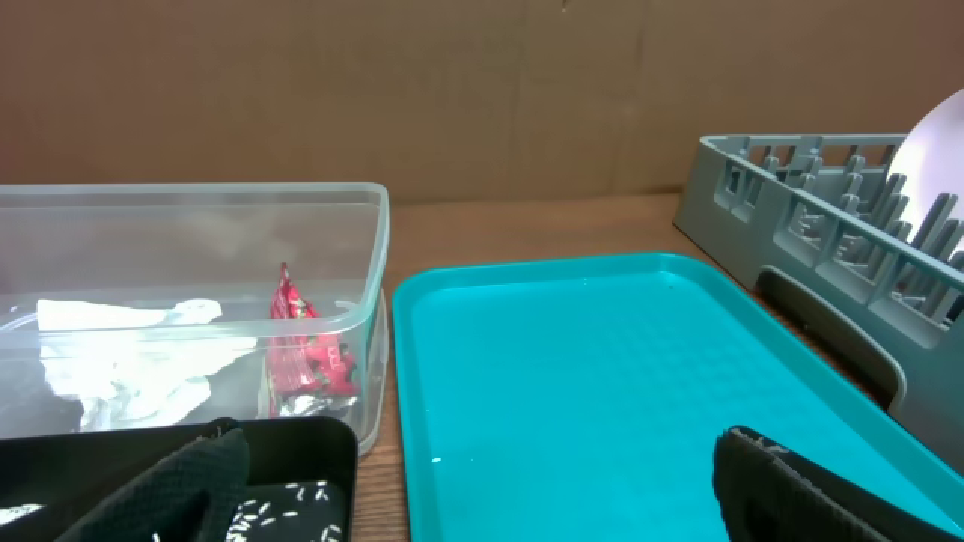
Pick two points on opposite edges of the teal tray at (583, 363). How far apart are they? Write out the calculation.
True span ~ 30.5 cm
Opposite edges: (400, 402), (859, 393)
Span in pixels = sqrt((859 - 400)**2 + (402 - 393)**2) = 459 px
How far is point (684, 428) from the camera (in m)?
0.311
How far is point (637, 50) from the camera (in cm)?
55.9
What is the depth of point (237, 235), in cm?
37.6
